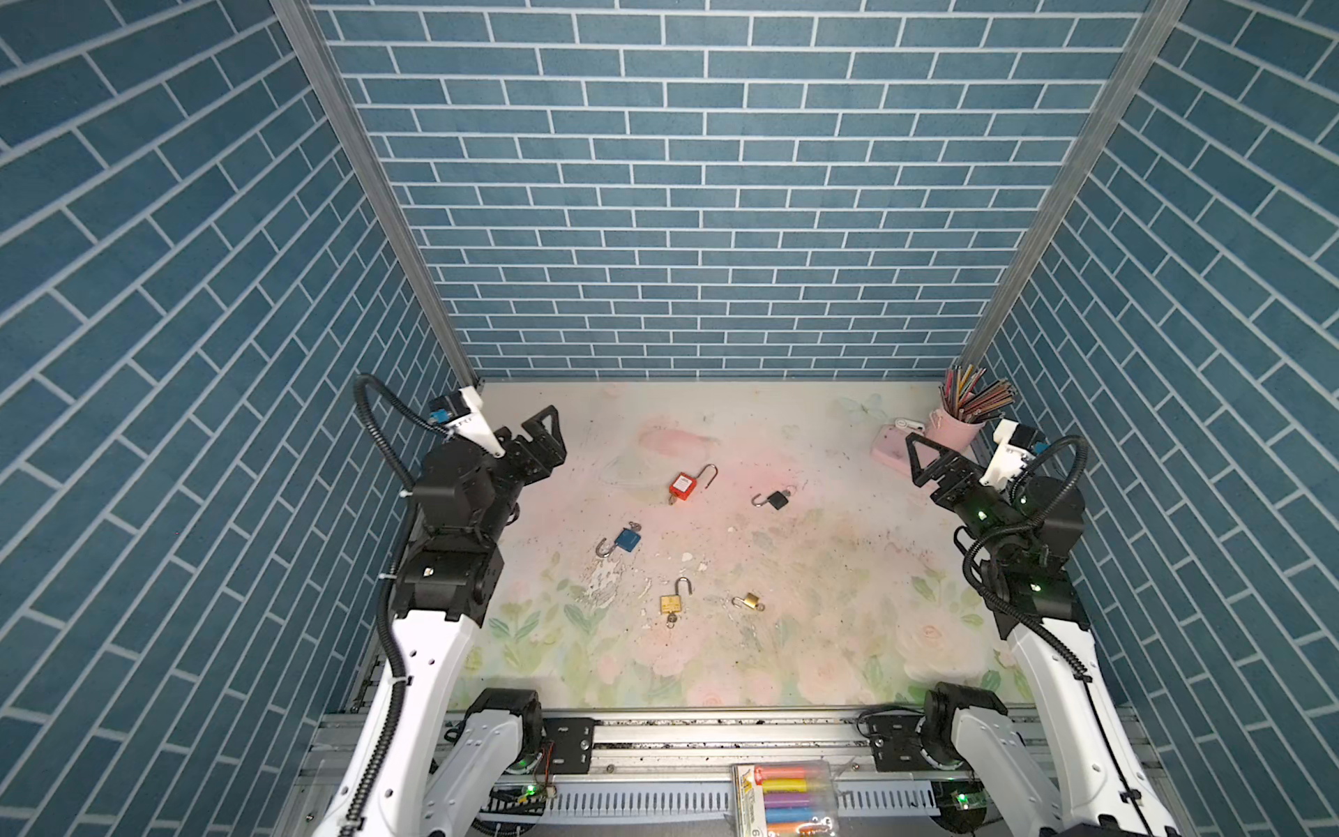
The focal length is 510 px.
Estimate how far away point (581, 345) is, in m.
1.195
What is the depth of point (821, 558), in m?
0.947
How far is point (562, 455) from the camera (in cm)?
63.6
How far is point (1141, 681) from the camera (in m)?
0.772
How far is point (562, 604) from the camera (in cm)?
89.0
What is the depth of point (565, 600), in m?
0.899
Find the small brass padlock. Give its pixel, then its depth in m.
(752, 600), 0.891 m
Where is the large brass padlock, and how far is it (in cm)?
(669, 603), 88.6 cm
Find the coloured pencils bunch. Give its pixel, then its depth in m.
(965, 392), 1.060 m
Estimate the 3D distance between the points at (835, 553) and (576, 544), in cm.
48.6
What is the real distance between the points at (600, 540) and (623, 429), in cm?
27.6
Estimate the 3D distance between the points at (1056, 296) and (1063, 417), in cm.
22.5
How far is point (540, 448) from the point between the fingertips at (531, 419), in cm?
9.2
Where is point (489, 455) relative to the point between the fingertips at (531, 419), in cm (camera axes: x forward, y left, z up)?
-9.2, 1.9, -4.4
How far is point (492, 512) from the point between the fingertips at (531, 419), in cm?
20.2
